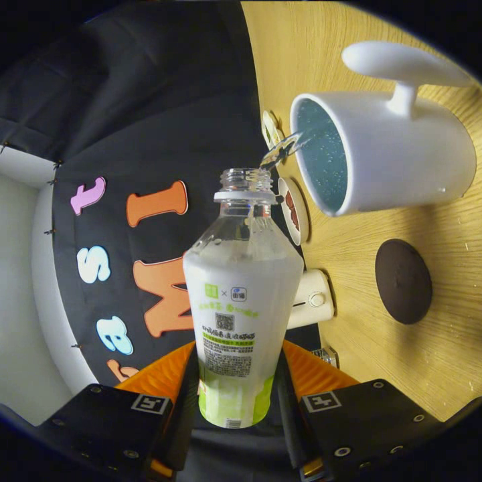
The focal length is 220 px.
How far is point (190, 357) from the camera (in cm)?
11.7
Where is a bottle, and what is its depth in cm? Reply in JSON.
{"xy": [242, 260], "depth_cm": 8.8}
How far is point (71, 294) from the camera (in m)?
0.96
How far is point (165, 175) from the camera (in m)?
0.87
